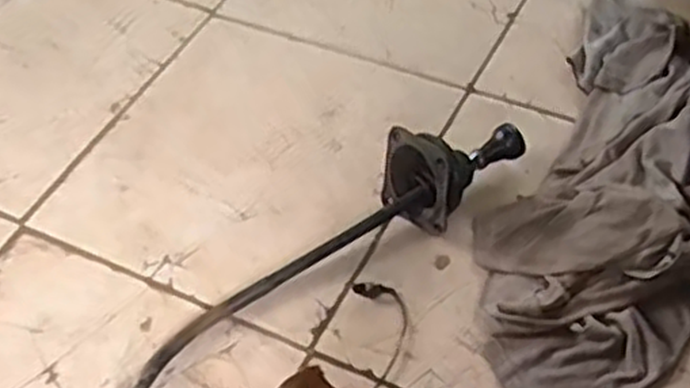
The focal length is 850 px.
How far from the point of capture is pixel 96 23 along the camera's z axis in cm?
121.5

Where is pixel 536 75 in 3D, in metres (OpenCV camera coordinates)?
(0.242, -0.150, 1.055)

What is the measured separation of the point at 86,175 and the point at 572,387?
0.626m

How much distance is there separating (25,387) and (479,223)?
20.16 inches

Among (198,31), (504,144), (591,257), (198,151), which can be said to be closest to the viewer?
(591,257)

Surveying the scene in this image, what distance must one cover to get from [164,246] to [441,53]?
0.427 meters

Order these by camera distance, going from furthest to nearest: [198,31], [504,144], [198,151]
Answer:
[198,31] > [198,151] > [504,144]

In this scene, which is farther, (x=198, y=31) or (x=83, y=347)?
(x=198, y=31)

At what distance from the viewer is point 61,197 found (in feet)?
3.436

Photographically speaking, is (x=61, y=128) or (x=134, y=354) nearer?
(x=134, y=354)

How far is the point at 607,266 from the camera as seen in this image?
85.1cm

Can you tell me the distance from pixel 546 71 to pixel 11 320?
0.694 meters

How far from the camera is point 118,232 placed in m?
1.007

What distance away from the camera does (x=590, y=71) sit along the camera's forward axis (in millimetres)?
1018

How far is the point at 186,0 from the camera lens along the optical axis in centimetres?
121.4

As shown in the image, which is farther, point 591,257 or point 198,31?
point 198,31

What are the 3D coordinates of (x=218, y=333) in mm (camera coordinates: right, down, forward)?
(-133, 148, 911)

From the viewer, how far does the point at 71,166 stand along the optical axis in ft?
3.498

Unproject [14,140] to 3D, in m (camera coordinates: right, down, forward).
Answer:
(-0.414, -0.067, 1.103)

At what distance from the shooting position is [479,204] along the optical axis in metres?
0.951

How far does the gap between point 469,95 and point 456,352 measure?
34.6 cm

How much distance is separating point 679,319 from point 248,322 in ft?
1.468

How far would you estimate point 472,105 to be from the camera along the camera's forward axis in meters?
1.026
